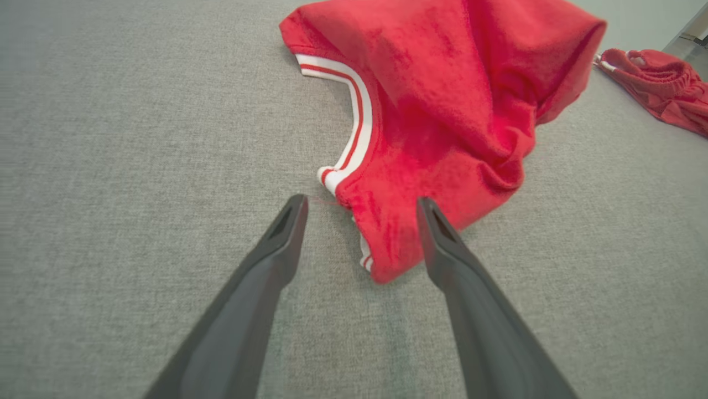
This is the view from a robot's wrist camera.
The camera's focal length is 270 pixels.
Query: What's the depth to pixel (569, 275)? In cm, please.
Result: It's roughly 14.9 centimeters from the lens.
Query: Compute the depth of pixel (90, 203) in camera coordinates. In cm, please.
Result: 12.4 centimeters, roughly.
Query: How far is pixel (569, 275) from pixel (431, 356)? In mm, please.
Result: 96 millimeters or so.
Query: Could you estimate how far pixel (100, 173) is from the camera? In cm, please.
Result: I'd estimate 13.2 centimeters.
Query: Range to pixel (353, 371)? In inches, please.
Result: It's roughly 4.4 inches from the lens.
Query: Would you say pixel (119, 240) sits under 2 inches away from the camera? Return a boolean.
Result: false
